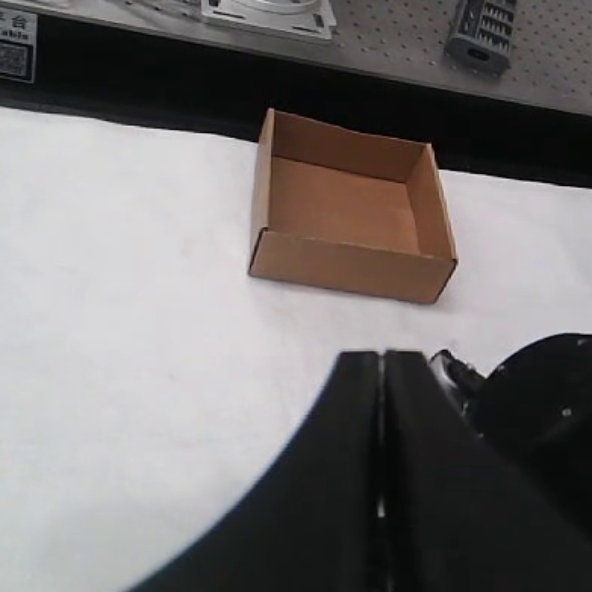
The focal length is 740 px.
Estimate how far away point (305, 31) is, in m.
0.730
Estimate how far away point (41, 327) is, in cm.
47.5
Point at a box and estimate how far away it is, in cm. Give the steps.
Location: (347, 209)
Opposite edges: (253, 191), (450, 225)
Span in the image = √((450 − 253)² + (225 − 191)²) = 200 px
Actual span ≈ 15.9 cm
Distance from the camera = focal length × actual span ÷ span in the image = 740 × 15.9 ÷ 200 = 58.8 cm
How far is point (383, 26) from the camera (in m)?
0.803
